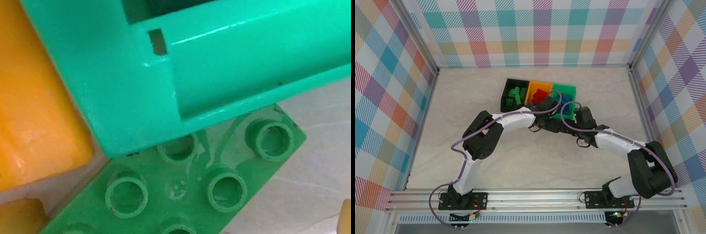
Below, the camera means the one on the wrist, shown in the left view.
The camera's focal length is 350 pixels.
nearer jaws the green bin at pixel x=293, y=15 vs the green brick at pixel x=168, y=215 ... the green brick
